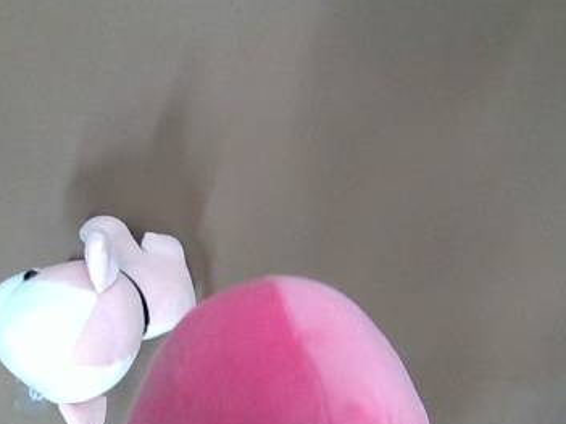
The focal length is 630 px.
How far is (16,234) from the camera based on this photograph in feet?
1.872

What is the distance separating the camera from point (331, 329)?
0.241m

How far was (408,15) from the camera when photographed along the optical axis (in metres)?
0.540

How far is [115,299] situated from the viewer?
0.453 meters

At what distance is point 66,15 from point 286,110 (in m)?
0.196

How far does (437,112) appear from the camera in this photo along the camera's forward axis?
569 mm

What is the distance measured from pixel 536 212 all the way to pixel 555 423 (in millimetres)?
263

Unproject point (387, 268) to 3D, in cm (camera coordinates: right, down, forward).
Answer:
(10.4, 5.6, 61.3)

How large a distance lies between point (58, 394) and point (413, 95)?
1.254 ft

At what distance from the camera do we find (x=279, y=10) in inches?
20.87

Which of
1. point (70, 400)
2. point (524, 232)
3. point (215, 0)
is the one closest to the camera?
point (70, 400)

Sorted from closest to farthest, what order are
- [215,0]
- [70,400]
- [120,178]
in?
[70,400], [215,0], [120,178]

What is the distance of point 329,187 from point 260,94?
10.7 cm

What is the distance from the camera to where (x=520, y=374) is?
26.19 inches

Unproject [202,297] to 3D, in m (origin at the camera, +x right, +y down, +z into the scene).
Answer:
(-0.078, 0.083, 0.606)

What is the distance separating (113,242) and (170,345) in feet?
0.953

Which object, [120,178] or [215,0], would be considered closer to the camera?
[215,0]

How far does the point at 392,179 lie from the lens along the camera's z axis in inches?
23.03

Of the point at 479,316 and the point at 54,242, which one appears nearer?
the point at 54,242

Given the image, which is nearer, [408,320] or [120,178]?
[120,178]

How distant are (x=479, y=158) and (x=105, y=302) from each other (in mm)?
360

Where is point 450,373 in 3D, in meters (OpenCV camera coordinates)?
(0.180, 0.173, 0.657)

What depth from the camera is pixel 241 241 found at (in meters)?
0.592
